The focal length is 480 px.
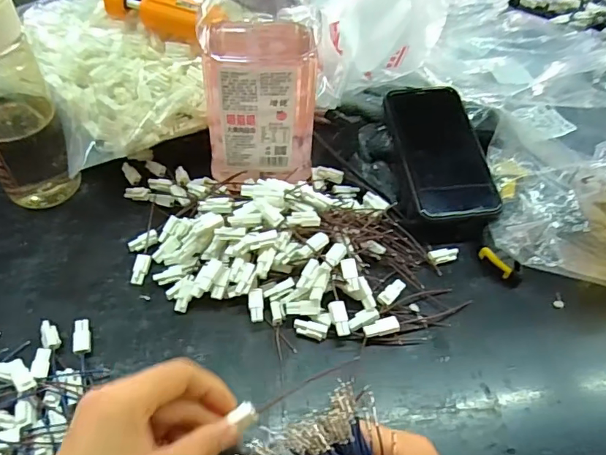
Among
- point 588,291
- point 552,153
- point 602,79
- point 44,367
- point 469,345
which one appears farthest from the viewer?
point 602,79

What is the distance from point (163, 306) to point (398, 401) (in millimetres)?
190

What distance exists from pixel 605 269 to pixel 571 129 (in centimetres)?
20.0

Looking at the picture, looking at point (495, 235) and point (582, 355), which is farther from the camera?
point (495, 235)

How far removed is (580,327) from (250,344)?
0.26 metres

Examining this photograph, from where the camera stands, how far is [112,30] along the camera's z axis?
0.45m

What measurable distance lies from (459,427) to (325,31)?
0.37 metres

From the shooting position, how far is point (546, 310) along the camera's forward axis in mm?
397

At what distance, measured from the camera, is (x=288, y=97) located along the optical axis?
1.246ft

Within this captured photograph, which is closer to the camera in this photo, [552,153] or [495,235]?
[495,235]

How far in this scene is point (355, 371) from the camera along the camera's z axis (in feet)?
1.14

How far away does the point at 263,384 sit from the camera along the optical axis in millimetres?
341

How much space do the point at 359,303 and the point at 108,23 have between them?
360 mm

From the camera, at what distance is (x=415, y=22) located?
54.0 cm

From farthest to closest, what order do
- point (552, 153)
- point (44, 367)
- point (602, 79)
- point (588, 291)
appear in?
point (602, 79), point (552, 153), point (588, 291), point (44, 367)

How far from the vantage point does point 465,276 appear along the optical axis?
0.41m

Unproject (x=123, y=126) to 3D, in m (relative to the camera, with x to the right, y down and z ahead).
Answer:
(-0.155, -0.088, 0.407)

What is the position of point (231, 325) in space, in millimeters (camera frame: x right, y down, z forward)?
(-55, 76, 367)

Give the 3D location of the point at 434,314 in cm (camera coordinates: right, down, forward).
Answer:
(10.3, 6.8, 38.2)

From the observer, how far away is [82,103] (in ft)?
1.37

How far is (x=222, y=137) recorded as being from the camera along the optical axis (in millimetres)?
408

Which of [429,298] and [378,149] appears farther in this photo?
[378,149]

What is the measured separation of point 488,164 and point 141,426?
1.234 feet
